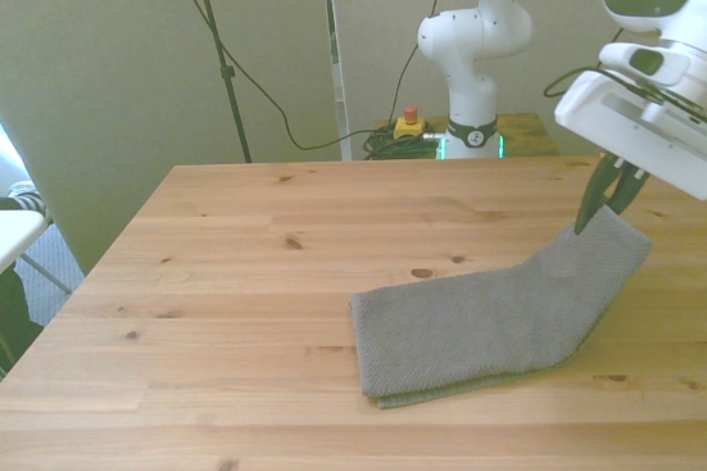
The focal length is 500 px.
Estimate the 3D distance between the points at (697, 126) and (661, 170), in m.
0.056
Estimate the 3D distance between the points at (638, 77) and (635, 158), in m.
0.087
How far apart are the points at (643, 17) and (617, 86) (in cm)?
8.6
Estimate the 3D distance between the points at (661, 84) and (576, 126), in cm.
8.9
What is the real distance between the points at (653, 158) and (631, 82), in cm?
8.9
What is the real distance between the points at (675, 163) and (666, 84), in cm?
9.3
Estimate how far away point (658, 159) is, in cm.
53.7
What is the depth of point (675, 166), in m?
0.538
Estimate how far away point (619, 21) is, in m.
0.565
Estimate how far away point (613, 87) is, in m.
0.520
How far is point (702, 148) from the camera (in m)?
0.534
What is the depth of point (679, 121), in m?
0.525
